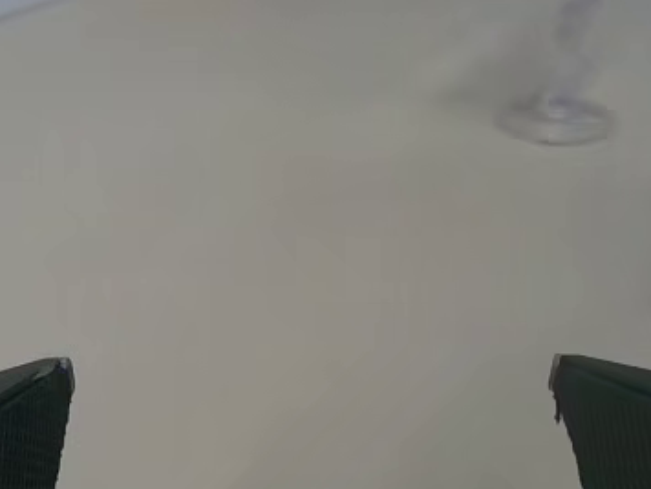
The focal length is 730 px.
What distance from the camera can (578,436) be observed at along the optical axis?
3.82 inches

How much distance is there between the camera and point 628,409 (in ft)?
0.284

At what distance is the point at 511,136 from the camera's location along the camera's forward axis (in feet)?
1.408

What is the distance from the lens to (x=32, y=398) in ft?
0.272

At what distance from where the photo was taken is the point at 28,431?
0.264ft
